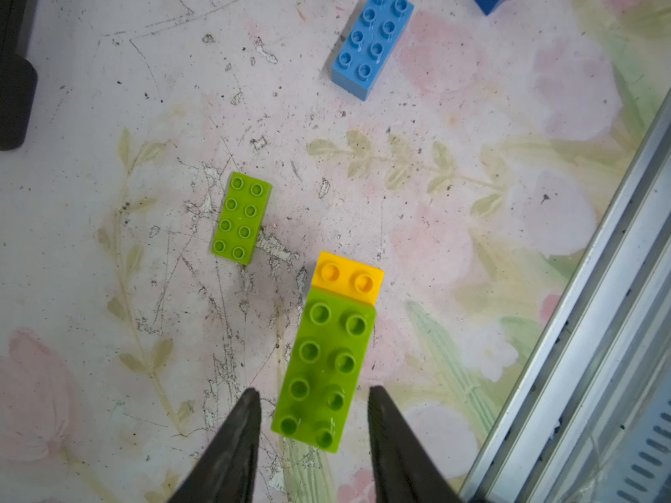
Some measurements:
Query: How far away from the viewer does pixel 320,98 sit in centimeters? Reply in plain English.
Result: The camera is 22.2 centimeters from pixel 320,98.
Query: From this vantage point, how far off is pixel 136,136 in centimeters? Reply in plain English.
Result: Pixel 136,136 sits about 22.0 centimeters away.
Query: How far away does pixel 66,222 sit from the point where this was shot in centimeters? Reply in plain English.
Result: About 22.3 centimeters.
